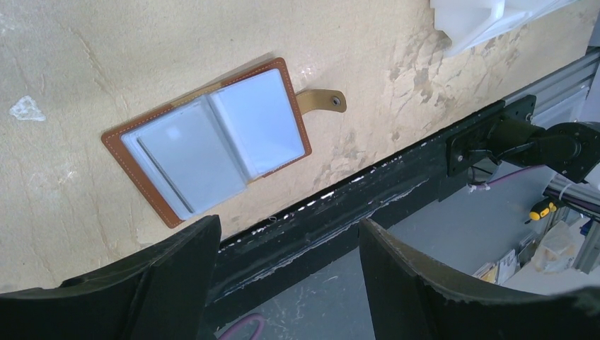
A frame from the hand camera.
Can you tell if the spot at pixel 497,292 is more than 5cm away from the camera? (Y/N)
Y
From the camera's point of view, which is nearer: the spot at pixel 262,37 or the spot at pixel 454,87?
The spot at pixel 262,37
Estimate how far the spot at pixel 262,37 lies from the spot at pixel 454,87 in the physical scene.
Around 28.0cm
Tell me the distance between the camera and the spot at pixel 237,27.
Around 24.3cm
